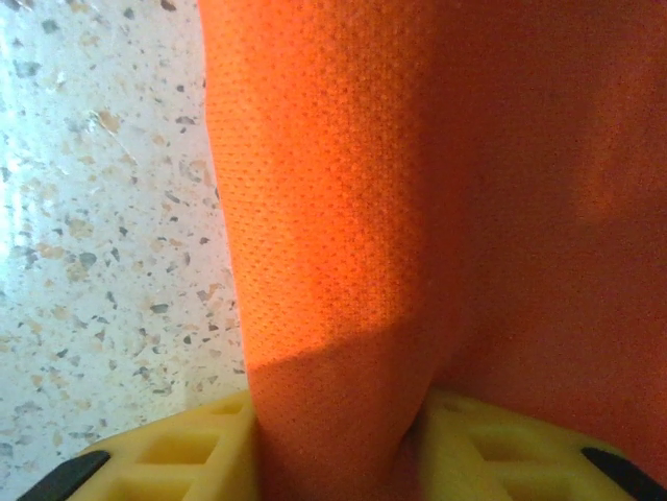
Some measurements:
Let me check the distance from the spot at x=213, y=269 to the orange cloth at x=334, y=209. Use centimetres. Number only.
3.7
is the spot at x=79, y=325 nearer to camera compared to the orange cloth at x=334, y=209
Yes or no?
no
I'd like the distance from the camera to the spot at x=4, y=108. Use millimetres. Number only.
66
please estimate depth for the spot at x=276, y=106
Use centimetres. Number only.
5.0
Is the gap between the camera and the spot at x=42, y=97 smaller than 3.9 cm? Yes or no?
no
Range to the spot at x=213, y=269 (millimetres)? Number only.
81
